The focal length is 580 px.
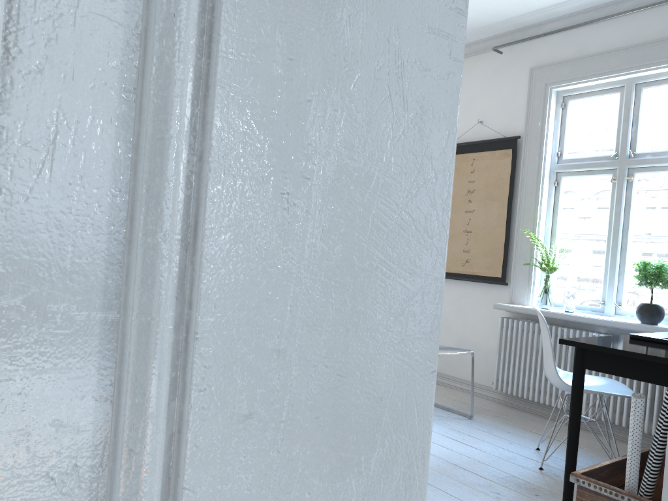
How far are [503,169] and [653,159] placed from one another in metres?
1.06

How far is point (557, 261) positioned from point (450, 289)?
0.93 metres

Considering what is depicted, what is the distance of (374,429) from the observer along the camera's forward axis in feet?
0.80

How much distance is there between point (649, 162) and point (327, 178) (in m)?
4.09

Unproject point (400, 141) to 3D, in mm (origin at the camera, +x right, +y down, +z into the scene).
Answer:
(28, -50, 240)

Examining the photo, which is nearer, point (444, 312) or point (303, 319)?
point (303, 319)

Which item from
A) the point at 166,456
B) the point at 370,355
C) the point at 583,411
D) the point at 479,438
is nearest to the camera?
the point at 166,456

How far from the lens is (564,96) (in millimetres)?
4246

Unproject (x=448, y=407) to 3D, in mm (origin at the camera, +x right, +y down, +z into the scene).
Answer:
(794, 1015, 4013)

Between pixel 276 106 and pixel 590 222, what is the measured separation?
4274mm

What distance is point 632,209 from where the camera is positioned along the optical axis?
3.82 metres

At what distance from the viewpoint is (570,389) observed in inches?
116

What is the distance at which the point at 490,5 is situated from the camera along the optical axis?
3999 mm

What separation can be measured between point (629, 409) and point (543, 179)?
1.68 metres

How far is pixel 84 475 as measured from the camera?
0.18m

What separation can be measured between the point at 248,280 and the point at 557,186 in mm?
4417

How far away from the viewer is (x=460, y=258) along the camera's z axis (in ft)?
15.6

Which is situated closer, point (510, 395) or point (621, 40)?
point (621, 40)

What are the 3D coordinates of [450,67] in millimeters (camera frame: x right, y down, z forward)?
(52, -86, 256)

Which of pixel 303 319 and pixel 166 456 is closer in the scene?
pixel 166 456

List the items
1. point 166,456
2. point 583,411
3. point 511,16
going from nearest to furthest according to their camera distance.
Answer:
point 166,456
point 583,411
point 511,16

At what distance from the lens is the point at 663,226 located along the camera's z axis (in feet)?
12.1

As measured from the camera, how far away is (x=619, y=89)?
393cm
